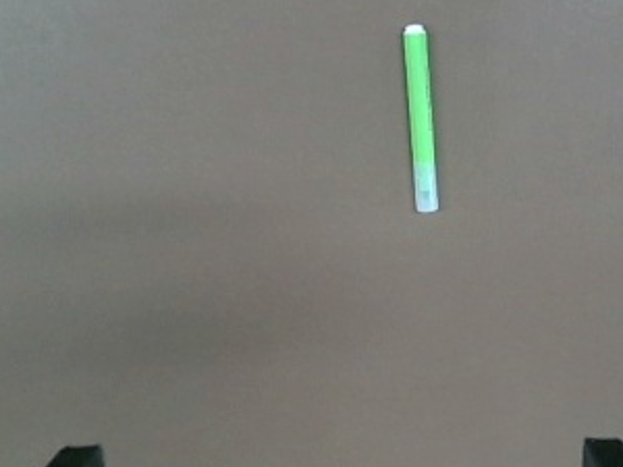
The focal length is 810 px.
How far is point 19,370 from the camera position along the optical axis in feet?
2.122

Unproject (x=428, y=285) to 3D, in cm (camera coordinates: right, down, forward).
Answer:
(8.7, 3.7, 59.2)

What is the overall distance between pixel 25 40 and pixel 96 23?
5.3cm

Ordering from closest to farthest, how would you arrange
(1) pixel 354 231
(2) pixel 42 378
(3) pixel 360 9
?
(3) pixel 360 9
(1) pixel 354 231
(2) pixel 42 378

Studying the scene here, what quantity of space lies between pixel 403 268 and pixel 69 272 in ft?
0.813

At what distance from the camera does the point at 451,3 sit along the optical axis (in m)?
0.544

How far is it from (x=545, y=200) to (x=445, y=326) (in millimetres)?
119

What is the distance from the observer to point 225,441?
0.639m

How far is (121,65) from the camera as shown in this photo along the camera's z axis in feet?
1.915

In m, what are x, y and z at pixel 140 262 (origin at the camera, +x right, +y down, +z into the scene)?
(-0.124, 0.020, 0.615)

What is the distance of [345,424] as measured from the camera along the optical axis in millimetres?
624

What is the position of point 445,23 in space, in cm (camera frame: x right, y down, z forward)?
(9.4, -14.7, 54.8)

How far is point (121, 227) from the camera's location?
24.06 inches

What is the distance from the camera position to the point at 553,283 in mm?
580

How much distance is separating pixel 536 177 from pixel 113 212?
310 mm

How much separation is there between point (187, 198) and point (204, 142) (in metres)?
0.043

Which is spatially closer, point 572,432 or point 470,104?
point 470,104

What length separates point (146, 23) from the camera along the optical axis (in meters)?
0.575

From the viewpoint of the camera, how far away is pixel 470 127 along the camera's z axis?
0.562 meters

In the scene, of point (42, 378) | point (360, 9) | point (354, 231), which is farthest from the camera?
point (42, 378)

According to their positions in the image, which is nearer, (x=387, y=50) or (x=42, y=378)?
(x=387, y=50)

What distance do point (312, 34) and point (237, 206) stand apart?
136mm

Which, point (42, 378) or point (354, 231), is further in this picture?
point (42, 378)
